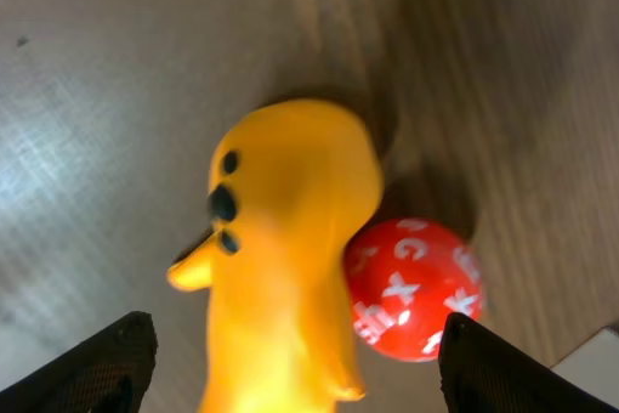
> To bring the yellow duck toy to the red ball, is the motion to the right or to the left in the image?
right
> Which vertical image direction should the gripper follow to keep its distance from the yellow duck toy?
down
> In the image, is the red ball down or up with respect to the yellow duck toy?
down
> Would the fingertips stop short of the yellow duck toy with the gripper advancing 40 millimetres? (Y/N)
Y
